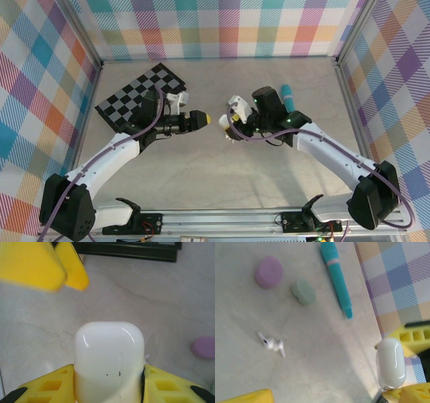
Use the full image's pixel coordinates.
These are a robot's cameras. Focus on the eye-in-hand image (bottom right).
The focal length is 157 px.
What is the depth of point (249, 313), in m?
0.259
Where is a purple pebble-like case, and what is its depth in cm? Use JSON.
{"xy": [268, 272], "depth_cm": 27.4}
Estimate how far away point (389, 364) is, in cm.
12.7
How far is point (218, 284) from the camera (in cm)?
23.1
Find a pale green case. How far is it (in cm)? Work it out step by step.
Pixel: (303, 291)
Edge pixels: (296, 282), (312, 303)
Size in pixels = √((312 − 296)² + (303 − 282)²) = 26 px
Real size ≈ 5.6 cm
Depth = focal length × real size ÷ size in pixels = 157 × 5.6 ÷ 26 = 33.8 cm
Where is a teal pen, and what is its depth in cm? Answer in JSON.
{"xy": [336, 278], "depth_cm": 45.1}
